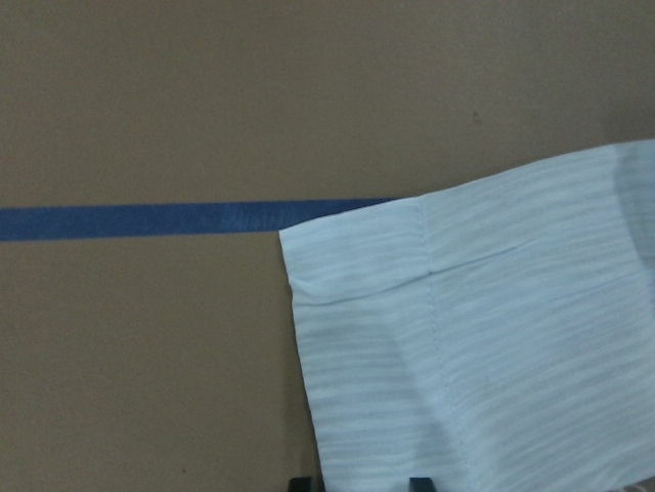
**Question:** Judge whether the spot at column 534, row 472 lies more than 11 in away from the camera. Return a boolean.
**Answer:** false

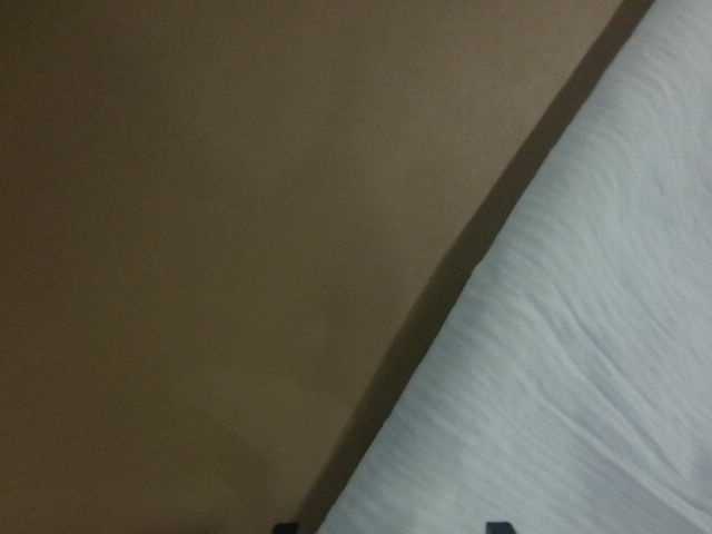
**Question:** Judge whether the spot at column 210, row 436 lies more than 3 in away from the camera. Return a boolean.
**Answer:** true

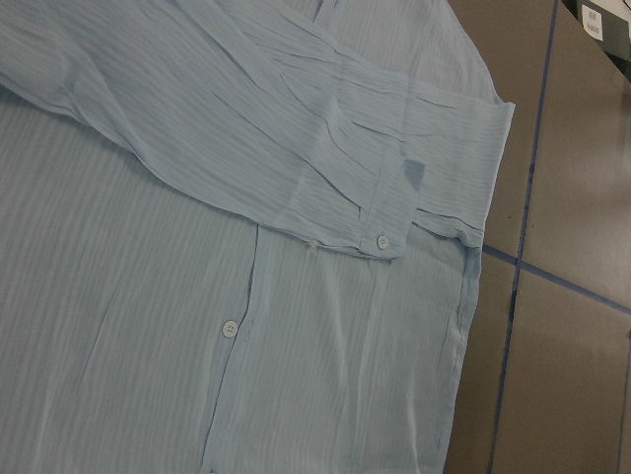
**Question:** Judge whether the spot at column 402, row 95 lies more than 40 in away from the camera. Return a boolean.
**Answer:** false

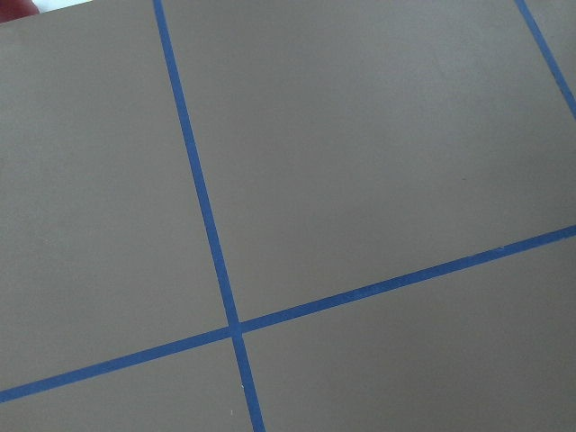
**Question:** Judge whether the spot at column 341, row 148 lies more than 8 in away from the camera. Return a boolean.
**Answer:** true

